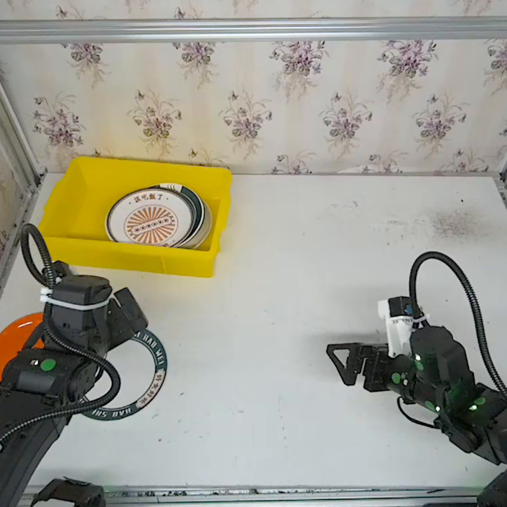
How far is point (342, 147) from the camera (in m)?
1.241
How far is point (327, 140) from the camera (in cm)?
123.1
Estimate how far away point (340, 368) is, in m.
0.785
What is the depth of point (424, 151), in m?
1.258
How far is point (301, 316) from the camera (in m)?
0.990
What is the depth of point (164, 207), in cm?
110.1
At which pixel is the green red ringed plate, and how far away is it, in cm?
(199, 230), 106.7 cm
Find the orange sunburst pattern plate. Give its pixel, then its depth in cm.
(153, 216), 108.0 cm
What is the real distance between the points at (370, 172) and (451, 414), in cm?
72.8
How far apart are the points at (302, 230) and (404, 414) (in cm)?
47.2
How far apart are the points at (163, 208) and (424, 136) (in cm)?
65.0
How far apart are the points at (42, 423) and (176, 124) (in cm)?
81.8
